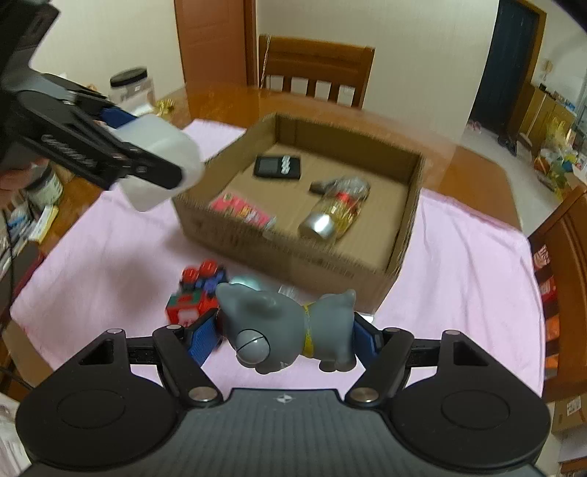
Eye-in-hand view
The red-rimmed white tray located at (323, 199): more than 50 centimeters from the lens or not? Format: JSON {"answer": null}
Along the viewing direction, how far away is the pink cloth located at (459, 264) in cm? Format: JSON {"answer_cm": 31.3}
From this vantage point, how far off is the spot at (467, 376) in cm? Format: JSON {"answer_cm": 5.5}
